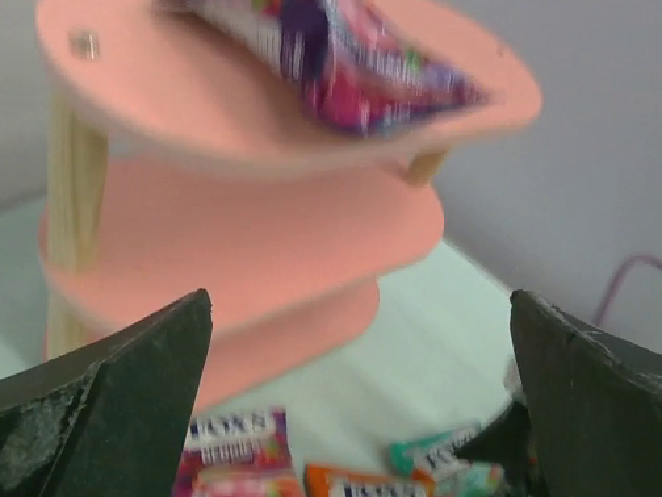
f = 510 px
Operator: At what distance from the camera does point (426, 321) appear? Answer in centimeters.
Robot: 72.2
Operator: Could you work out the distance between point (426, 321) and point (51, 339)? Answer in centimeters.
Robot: 46.6
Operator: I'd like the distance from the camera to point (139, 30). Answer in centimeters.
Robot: 28.1
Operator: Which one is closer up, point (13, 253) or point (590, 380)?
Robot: point (590, 380)
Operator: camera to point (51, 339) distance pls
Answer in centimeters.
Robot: 42.9
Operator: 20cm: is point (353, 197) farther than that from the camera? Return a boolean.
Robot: True
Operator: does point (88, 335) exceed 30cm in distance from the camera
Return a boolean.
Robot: True
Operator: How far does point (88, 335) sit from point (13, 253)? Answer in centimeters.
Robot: 21.5
